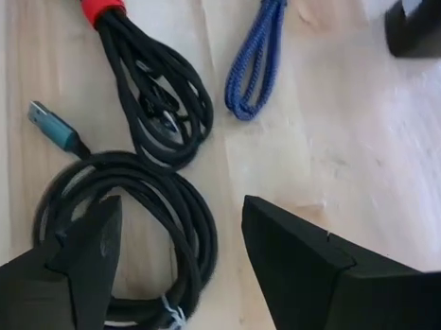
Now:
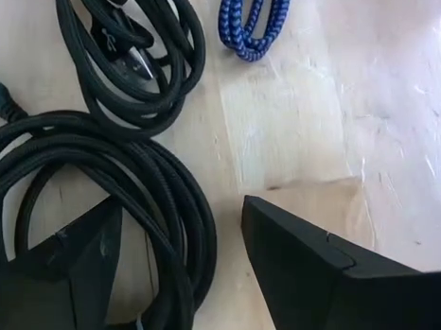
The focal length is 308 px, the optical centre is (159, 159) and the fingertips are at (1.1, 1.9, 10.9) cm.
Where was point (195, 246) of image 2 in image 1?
[203, 247]
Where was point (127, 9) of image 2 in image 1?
[161, 84]
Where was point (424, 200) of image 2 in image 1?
[369, 224]
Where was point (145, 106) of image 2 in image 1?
[174, 152]
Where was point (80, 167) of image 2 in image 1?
[128, 190]
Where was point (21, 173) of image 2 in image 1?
[86, 194]
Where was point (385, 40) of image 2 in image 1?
[343, 108]
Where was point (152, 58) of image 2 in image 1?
[178, 116]
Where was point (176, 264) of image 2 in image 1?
[190, 257]
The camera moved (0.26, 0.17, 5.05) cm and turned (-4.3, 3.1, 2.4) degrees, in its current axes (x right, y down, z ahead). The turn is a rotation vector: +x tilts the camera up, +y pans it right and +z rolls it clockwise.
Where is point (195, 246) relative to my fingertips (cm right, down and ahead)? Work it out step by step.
In image 1: (203, 247)
Lens distortion: small
Without the rotation = (203, 247) rotated by (4.3, -3.1, -2.4) degrees = (189, 220)
Disparity in y = 220 - 246 = -26 px
Pixels from centre = 220 - 159 = 61 px
Depth = (focal length * move down - pixels from centre * move ahead) / disparity = (308 * 0.17 - 61 * 5.05) / (-26) = (52.36 - 308.05) / (-26) = -255.69 / (-26) = 9.8 cm
Right of the camera = (x - centre x) * depth / focal length = (195 - 159) * 9.8 / 308 = 1.1 cm
Down from the camera = (y - centre y) * depth / focal length = (246 - 159) * 9.8 / 308 = 2.8 cm
From the fingertips = (right, down, depth) - fingertips = (1.1, 2.8, 9.8) - (1.1, 1.9, 10.9) = (0.0, 0.9, -1.1) cm
Would closing now pinch that exact spot? yes
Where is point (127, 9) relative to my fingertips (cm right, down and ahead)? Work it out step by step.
In image 1: (161, 84)
Lens distortion: small
Without the rotation = (161, 84) rotated by (4.3, -3.1, -2.4) degrees = (140, 59)
Disparity in y = 59 - 9 = 50 px
Pixels from centre = 59 - 159 = -100 px
Depth = (focal length * move down - pixels from centre * move ahead) / disparity = (308 * 0.17 - (-100) * 5.05) / 50 = (52.36 - (-505)) / 50 = 557.36 / 50 = 11.1 cm
Right of the camera = (x - centre x) * depth / focal length = (127 - 159) * 11.1 / 308 = -1.2 cm
Down from the camera = (y - centre y) * depth / focal length = (9 - 159) * 11.1 / 308 = -5.4 cm
From the fingertips = (right, down, depth) - fingertips = (-1.2, -5.4, 11.1) - (1.1, 1.9, 10.9) = (-2.3, -7.3, 0.2) cm
Would closing now pinch that exact spot? no
